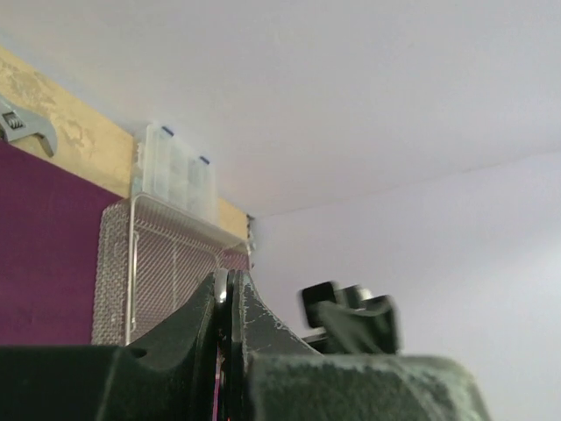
Measured from the camera, the surface at (457, 243) is 84.1 cm away.
The camera sees the surface at (148, 115) at a depth of 59.2 cm.
The range from the camera to the surface at (19, 299) is 37.3 cm.
The distance between the lens and the surface at (344, 85) is 58.5 cm.
From the camera's viewpoint, the closer of the surface at (247, 44) and the surface at (28, 225) is the surface at (28, 225).
